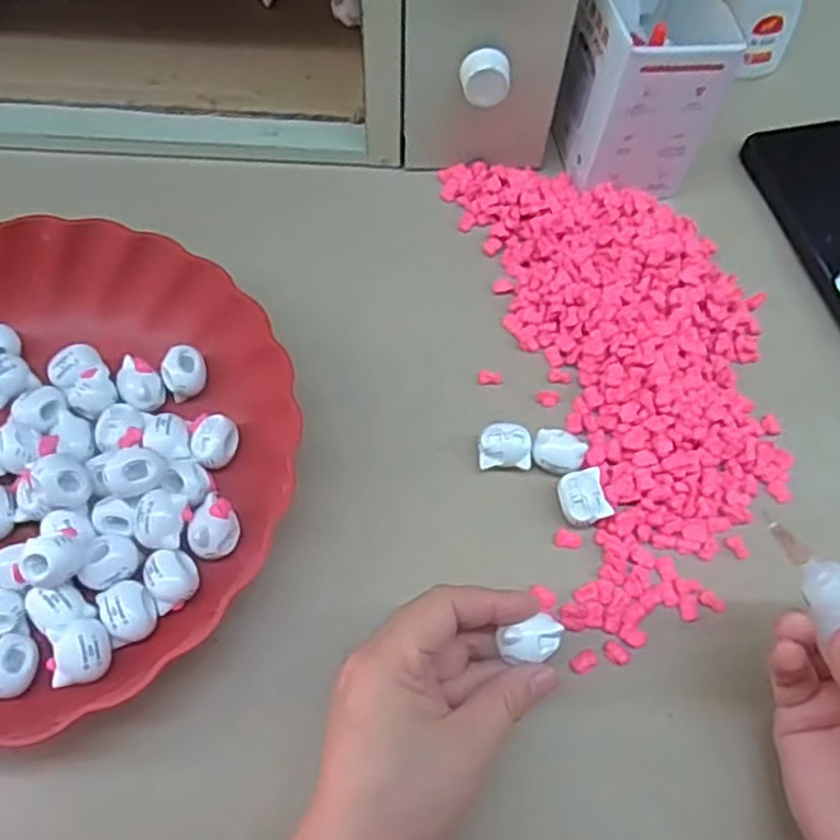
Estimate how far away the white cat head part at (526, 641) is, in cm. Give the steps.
Edges: (496, 633), (564, 633)
Real size ≈ 2.7 cm
Apparent size = 564 - 496 = 68 px
Focal length ≈ 720 px
Depth = focal length × real size / apparent size = 720 × 2.7 / 68 = 28.6 cm
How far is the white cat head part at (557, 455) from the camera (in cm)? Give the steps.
Edges: (532, 452), (587, 452)
Real size ≈ 2.7 cm
Apparent size = 587 - 532 = 55 px
Depth = focal length × real size / apparent size = 720 × 2.7 / 55 = 35.3 cm
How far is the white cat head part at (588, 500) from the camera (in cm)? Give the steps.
Edges: (573, 471), (593, 525)
Real size ≈ 2.8 cm
Apparent size = √((593 - 573)² + (525 - 471)²) = 58 px
Depth = focal length × real size / apparent size = 720 × 2.8 / 58 = 34.8 cm
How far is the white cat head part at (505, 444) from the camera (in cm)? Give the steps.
Edges: (477, 446), (532, 446)
Real size ≈ 2.7 cm
Apparent size = 532 - 477 = 55 px
Depth = focal length × real size / apparent size = 720 × 2.7 / 55 = 35.3 cm
